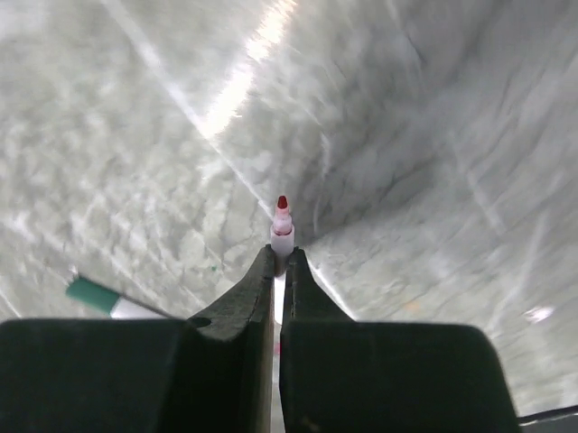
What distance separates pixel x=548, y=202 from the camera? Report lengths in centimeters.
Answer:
11.9 centimeters or so.
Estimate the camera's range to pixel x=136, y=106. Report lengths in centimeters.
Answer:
The camera is 13.2 centimeters from pixel x=136, y=106.
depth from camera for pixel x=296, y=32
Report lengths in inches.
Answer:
It's 4.1 inches away.
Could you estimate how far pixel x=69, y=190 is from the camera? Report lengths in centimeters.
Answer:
It's about 16.9 centimeters away.
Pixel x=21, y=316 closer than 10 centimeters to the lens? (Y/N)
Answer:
N
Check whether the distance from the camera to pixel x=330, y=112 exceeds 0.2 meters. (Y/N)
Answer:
N
